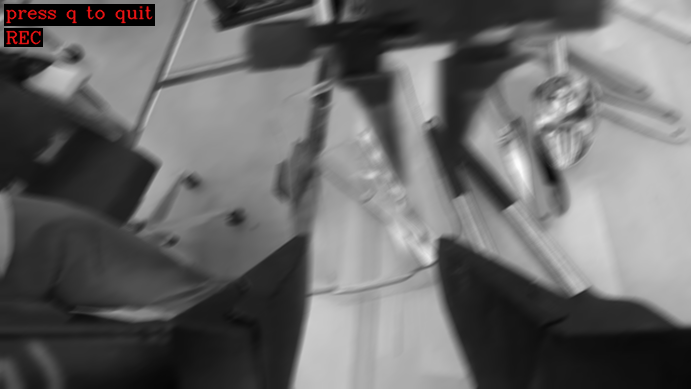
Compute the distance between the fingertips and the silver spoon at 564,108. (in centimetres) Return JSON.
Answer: {"value_cm": 38}
